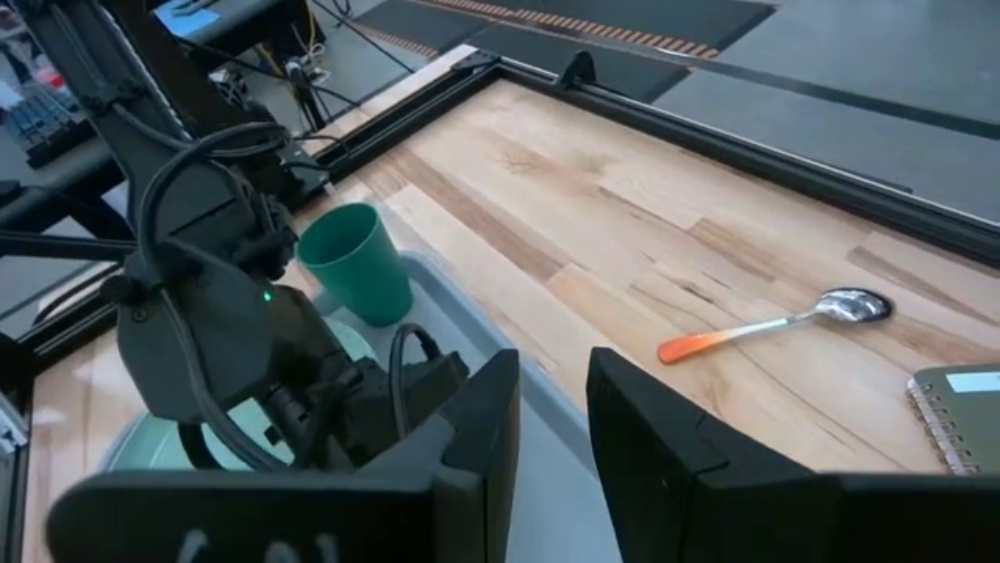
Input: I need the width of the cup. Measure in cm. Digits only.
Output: 7.1
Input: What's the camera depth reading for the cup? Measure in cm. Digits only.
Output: 48.8
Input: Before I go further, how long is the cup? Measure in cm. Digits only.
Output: 12.2
